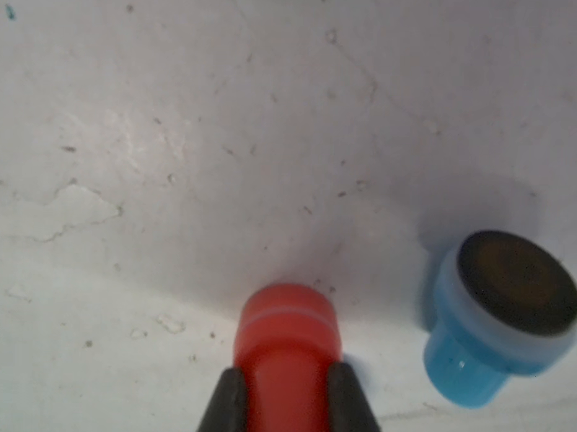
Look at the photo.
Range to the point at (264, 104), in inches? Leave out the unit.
3.1
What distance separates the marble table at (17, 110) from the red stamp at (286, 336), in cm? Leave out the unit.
7.0
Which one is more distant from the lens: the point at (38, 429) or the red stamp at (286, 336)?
point at (38, 429)
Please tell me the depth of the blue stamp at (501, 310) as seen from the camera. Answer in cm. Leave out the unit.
8.5
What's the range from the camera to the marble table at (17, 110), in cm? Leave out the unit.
8.1
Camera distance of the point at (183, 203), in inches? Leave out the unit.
3.6
